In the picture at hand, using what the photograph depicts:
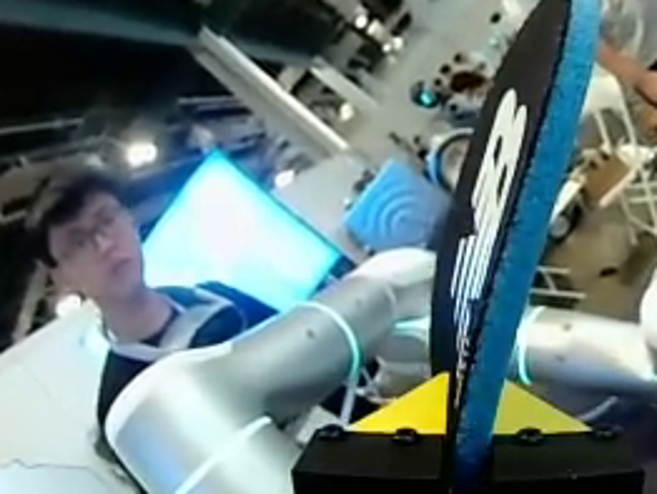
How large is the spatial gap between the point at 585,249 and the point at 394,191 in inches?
49.09

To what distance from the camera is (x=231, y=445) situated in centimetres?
37.8

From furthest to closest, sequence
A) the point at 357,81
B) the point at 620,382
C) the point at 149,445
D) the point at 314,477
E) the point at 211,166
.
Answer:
the point at 357,81, the point at 211,166, the point at 620,382, the point at 149,445, the point at 314,477

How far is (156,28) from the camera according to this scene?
5.199 metres

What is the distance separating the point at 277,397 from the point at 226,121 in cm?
673.1

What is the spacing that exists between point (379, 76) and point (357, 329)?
22.522 ft

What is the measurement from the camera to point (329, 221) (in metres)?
5.940

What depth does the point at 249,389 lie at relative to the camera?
433 mm

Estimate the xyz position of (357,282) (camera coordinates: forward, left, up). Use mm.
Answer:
(628, -34, -41)

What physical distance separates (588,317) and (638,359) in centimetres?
8.6

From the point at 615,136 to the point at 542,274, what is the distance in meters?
1.020

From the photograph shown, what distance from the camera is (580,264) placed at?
2.896 meters

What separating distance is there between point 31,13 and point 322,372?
16.273ft

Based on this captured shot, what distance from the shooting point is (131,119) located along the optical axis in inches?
236.62

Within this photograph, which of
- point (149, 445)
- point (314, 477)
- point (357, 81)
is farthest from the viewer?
point (357, 81)

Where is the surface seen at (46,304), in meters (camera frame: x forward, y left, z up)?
(5.796, 3.500, -0.776)

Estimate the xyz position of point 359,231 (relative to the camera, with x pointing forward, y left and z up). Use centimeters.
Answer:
(340.1, -20.1, 9.7)

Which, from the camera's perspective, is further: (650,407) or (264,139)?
(264,139)

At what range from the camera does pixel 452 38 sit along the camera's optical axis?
6.526 metres

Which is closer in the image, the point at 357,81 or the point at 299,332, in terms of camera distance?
the point at 299,332

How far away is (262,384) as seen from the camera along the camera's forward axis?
1.462 ft

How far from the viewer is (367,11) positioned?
22.958 ft

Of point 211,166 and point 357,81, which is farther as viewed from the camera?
point 357,81
